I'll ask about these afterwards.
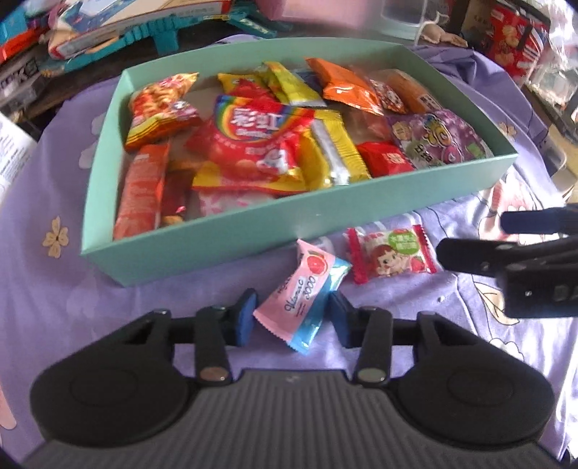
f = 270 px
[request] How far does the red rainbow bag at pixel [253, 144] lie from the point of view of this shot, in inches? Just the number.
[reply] 7.7
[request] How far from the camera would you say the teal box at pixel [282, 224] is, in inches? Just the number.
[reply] 6.4
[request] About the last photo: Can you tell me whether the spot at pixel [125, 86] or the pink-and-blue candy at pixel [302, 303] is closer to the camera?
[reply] pink-and-blue candy at pixel [302, 303]
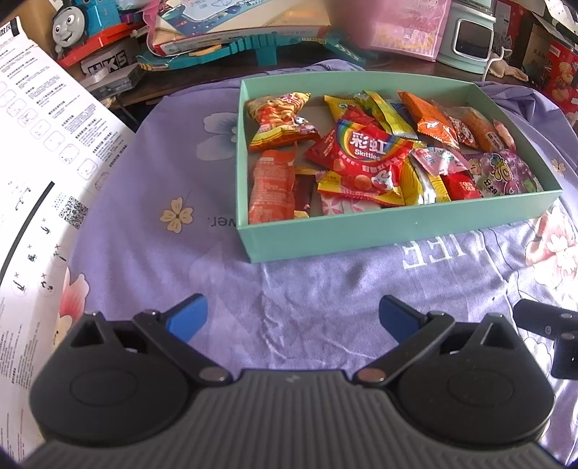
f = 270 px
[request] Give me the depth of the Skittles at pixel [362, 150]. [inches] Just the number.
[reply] 10.0
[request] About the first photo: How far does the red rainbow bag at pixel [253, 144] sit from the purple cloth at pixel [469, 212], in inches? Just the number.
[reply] 8.3
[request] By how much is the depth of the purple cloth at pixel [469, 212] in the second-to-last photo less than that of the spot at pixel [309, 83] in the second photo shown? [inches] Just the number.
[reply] 4.2
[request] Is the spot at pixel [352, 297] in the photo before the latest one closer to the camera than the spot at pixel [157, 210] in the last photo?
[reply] yes
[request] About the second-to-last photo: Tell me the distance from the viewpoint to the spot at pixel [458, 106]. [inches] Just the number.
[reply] 10.1
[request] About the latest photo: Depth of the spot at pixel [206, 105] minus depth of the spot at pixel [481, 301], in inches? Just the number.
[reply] 7.1
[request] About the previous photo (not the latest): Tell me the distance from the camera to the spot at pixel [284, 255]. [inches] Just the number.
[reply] 7.3
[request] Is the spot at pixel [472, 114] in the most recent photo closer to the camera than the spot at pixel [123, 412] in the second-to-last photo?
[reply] no
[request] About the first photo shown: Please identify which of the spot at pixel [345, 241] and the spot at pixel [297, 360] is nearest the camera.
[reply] spot at pixel [297, 360]
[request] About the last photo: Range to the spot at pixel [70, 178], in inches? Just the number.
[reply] 12.8
